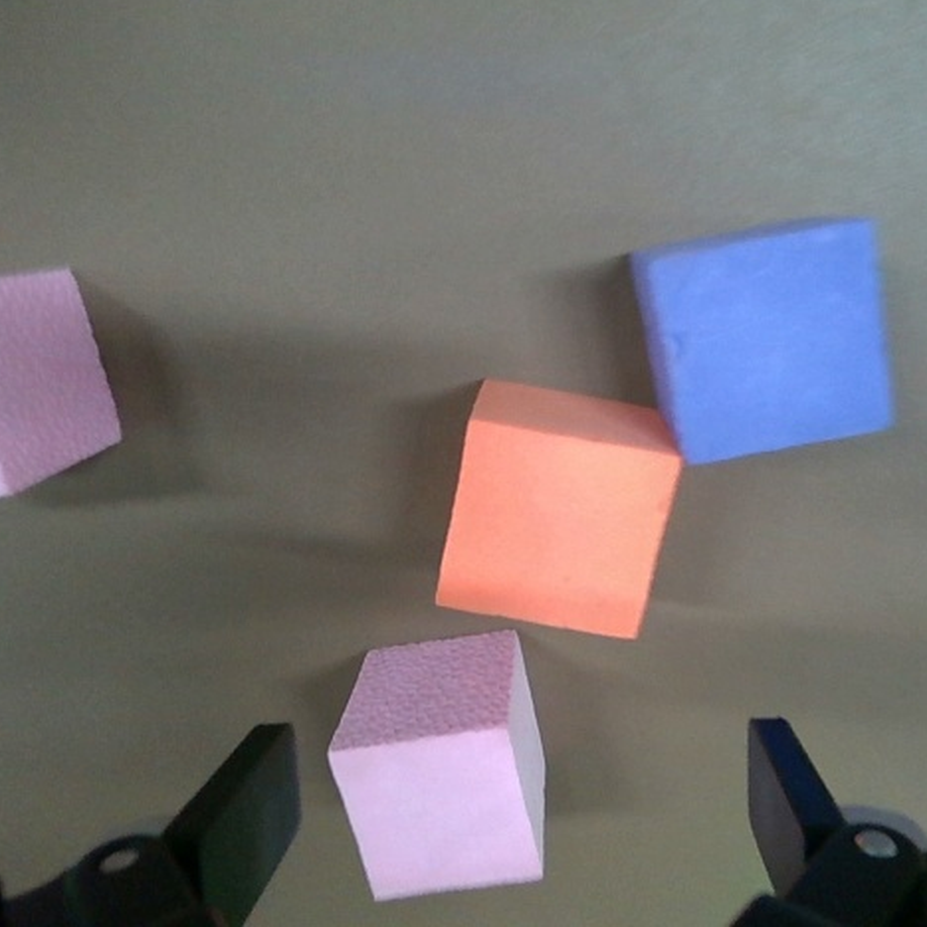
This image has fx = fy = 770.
**Question:** Which side edge, left or right, could the lilac-pink block at (26,411) reach with the shorter sideways trip?
**Answer:** left

**Question:** After rotating the photo 90 degrees counterclockwise, is the lilac-pink block at (26,411) higher or lower than the orange block at (567,476)?
**Answer:** lower

